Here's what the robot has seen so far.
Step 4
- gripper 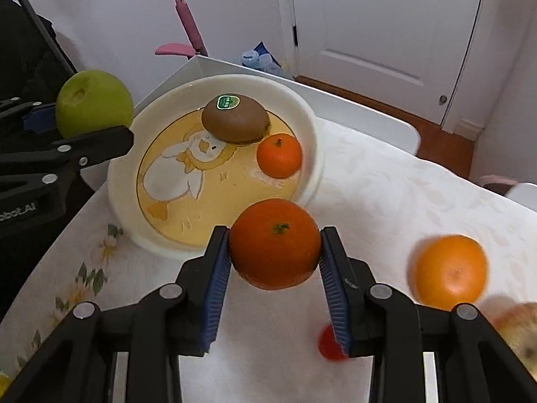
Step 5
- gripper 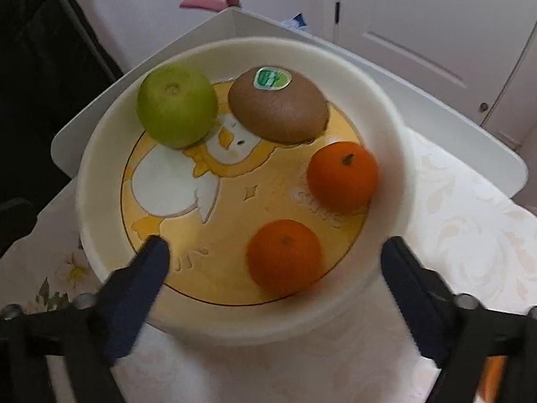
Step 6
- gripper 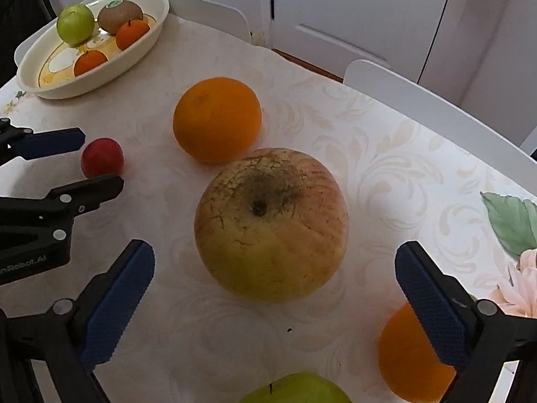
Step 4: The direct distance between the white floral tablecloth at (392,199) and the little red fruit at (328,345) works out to 0.132 m.
